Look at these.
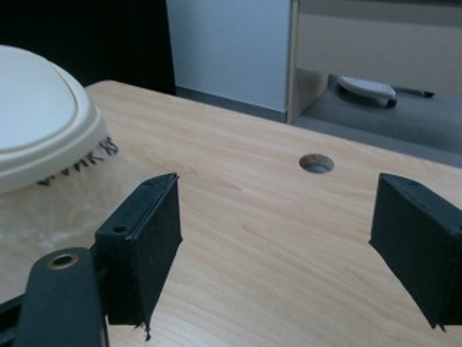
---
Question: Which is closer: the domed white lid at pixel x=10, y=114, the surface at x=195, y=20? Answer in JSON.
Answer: {"result": "domed white lid at pixel x=10, y=114"}

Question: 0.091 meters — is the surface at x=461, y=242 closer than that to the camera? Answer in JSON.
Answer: {"result": true}

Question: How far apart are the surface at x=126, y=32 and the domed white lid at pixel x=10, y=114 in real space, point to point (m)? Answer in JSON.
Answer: {"result_m": 1.53}

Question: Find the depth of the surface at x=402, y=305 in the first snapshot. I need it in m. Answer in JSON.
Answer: {"result_m": 0.26}

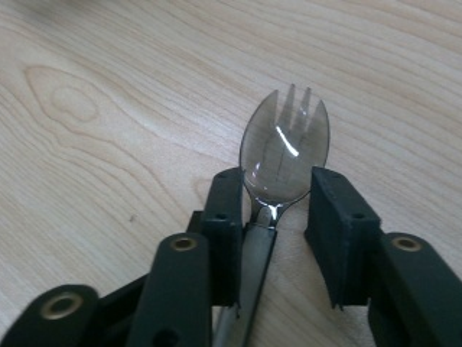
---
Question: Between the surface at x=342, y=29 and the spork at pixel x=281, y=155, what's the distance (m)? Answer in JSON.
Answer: {"result_m": 0.08}

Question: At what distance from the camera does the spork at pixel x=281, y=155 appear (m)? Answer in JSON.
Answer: {"result_m": 0.10}

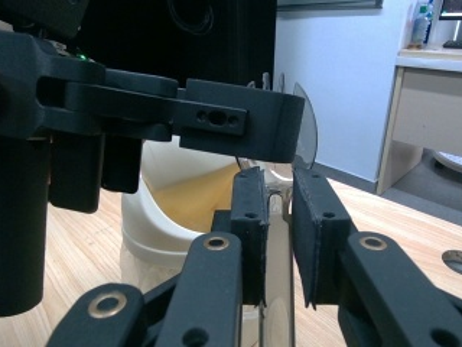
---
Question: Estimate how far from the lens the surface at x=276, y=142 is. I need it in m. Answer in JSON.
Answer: {"result_m": 0.10}

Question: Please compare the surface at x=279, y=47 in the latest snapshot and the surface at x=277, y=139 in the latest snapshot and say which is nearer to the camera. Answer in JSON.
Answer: {"result": "surface at x=277, y=139 in the latest snapshot"}

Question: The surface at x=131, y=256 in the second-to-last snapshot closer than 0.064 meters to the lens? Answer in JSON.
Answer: {"result": false}

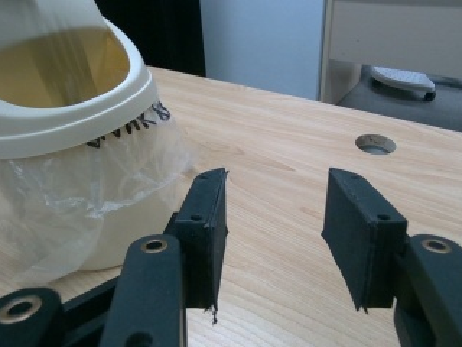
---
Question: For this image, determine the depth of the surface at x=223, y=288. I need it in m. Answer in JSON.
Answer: {"result_m": 0.25}

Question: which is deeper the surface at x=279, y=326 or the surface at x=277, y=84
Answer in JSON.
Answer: {"result": "surface at x=277, y=84"}

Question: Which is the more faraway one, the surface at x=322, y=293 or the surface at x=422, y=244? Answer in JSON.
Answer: {"result": "surface at x=322, y=293"}

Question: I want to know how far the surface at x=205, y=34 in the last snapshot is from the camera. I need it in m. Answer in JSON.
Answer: {"result_m": 1.85}

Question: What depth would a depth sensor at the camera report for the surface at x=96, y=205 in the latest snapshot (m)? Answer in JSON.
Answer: {"result_m": 0.22}

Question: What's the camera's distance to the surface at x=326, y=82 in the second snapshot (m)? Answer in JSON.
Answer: {"result_m": 0.13}

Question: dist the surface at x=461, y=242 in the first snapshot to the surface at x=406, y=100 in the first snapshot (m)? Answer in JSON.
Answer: {"result_m": 2.16}

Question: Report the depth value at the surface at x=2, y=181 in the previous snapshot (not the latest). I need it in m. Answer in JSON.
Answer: {"result_m": 0.13}

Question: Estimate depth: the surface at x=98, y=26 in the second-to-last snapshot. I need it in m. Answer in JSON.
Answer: {"result_m": 1.35}

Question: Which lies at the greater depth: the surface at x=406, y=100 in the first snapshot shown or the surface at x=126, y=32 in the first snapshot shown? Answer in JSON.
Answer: {"result": "surface at x=406, y=100 in the first snapshot shown"}

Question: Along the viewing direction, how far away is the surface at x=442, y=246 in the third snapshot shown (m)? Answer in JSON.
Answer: {"result_m": 0.40}

